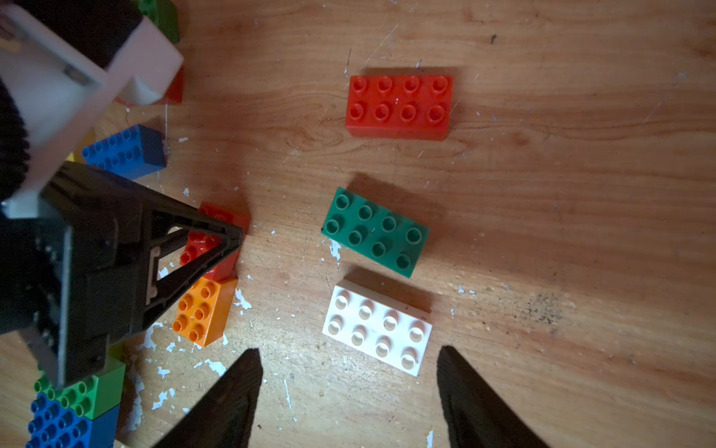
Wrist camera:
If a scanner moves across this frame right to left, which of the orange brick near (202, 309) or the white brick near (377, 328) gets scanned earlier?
the white brick
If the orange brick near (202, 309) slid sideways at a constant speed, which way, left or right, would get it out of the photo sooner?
left
